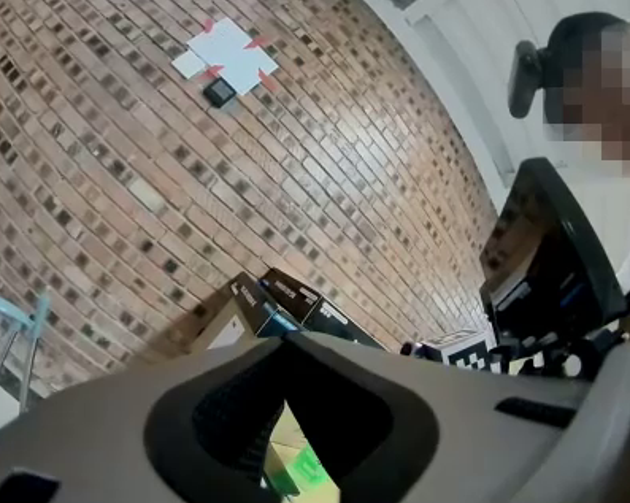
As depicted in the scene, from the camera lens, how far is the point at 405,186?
1.094 meters

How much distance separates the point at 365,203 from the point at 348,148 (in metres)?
0.241

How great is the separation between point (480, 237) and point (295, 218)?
1.381 m

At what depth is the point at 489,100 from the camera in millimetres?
1343

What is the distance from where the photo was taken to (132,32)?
1.512 ft

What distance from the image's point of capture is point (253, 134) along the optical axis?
0.729 m

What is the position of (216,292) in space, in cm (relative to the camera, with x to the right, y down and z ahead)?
(-32.1, 14.3, 75.2)

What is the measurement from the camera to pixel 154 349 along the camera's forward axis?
677mm

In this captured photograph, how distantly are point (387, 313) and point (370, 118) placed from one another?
0.903 metres

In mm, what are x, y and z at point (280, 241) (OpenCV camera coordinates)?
(-122, -32, 834)

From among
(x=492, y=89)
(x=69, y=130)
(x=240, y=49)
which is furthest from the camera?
(x=492, y=89)

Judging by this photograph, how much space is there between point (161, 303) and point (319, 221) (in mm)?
623

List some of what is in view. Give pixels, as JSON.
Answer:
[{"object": "green bottle", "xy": [302, 467]}]

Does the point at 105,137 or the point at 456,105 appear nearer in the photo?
the point at 105,137

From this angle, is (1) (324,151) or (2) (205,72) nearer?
(2) (205,72)

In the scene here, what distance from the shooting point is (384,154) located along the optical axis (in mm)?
1012

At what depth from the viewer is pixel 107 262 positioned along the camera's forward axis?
1.880ft

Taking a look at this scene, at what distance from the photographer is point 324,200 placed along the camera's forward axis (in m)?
0.896
